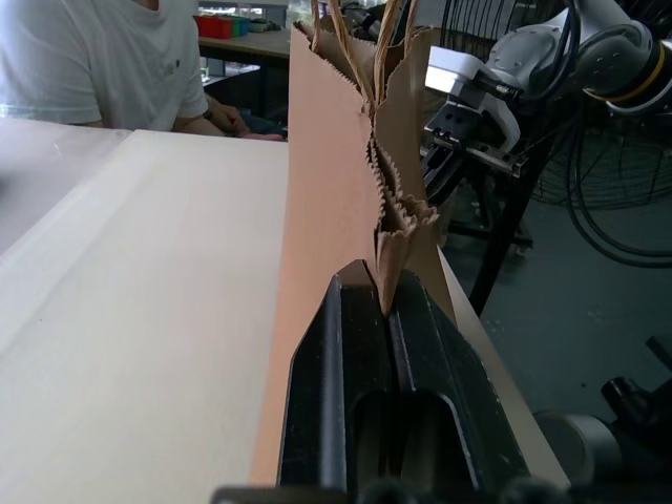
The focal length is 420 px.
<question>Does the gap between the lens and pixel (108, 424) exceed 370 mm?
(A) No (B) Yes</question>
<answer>(A) No</answer>
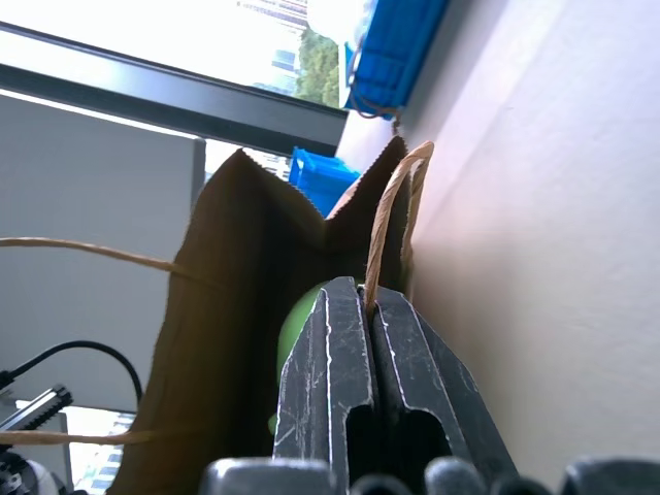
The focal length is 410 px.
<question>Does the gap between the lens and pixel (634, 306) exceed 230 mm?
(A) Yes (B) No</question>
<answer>(B) No</answer>
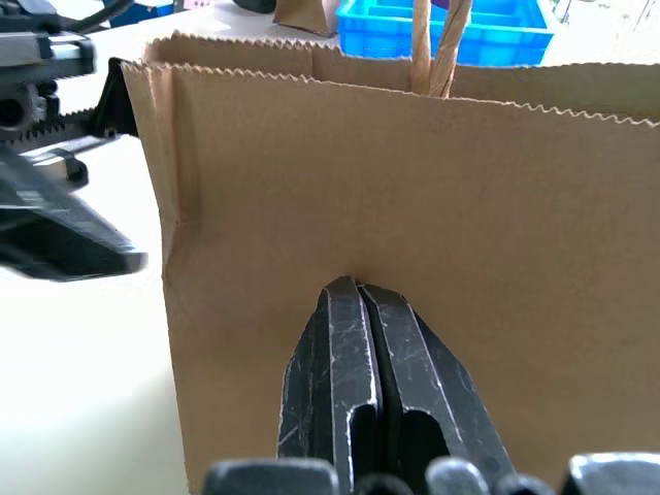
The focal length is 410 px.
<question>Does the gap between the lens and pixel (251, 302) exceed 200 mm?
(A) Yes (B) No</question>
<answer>(B) No</answer>
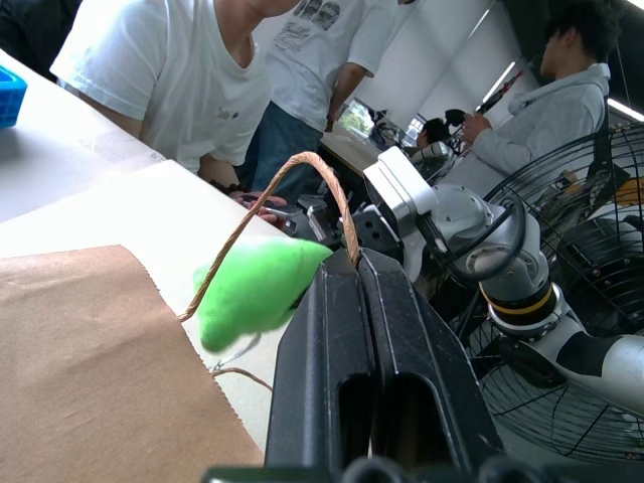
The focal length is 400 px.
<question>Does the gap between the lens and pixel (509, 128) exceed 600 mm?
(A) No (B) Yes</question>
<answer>(B) Yes</answer>
